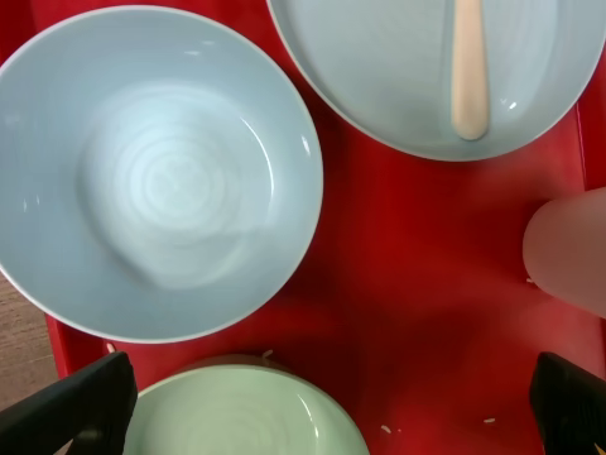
real distance the point at column 474, row 58 to the point at column 470, row 106: 25 millimetres
camera-to-point at column 344, row 145 distance: 207 millimetres
the point at column 139, row 268 to the point at column 1, row 178 dist: 63 millimetres
point-to-point distance the point at column 344, row 145–the point at column 195, row 158: 72 millimetres
distance camera to the point at column 139, row 268: 192 millimetres
the point at column 195, row 158 depth (from camera): 196 millimetres
